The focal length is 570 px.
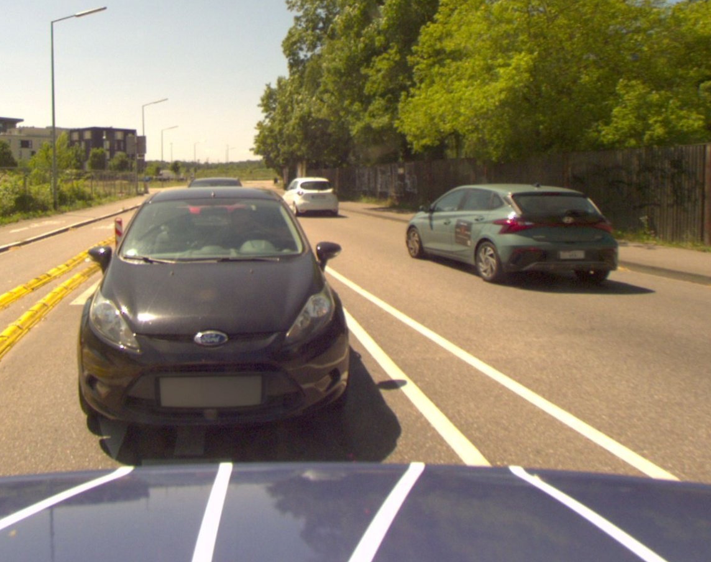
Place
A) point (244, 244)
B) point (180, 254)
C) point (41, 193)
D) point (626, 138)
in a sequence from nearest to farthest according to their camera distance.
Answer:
point (244, 244), point (180, 254), point (626, 138), point (41, 193)

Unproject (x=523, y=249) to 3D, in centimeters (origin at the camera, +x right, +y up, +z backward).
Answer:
(203, 46, -804)

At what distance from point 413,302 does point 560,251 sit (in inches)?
72.3

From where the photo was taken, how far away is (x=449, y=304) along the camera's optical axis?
7937 mm

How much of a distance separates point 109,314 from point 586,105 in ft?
47.3

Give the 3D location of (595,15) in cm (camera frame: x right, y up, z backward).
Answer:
(630, 727, -1625)

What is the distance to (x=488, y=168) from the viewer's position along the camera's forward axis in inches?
766

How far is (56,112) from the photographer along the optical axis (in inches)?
835

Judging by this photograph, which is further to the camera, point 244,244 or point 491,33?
point 491,33

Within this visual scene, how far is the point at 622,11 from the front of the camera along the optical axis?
51.8 ft

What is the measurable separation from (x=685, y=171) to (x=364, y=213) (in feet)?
41.2

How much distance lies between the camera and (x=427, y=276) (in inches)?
395

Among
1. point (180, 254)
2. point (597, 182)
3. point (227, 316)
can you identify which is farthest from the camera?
point (597, 182)

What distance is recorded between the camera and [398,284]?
30.1ft

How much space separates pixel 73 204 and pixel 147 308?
26034 mm

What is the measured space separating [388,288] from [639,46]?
1176 centimetres

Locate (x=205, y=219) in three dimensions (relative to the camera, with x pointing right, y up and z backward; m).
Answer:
(-1.21, 0.47, -4.33)

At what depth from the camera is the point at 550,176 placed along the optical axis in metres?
16.9

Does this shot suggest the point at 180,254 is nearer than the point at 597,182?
Yes

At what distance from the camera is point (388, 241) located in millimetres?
15065

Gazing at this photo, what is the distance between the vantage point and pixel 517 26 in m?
14.7

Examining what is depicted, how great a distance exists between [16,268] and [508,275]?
8.55 m
